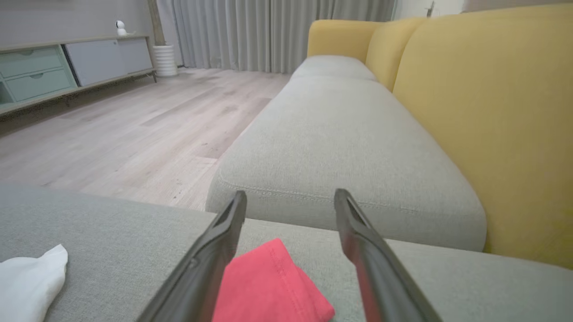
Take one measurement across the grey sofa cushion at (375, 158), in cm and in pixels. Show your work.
Actual size: about 51.4 cm
Endpoints: (237, 138), (459, 171)
Size in the image = sqrt((459 - 237)^2 + (171 - 138)^2) = 224 px
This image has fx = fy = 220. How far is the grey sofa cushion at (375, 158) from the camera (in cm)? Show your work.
Distance from the camera = focal length * actual size / size in the image = 220 * 51.4 / 224 = 50.5 cm
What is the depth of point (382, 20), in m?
2.72
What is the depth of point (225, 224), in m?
0.09
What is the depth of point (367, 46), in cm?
211.4
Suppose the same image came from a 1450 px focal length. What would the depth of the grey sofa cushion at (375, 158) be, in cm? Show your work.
Distance from the camera = focal length * actual size / size in the image = 1450 * 51.4 / 224 = 332.7 cm
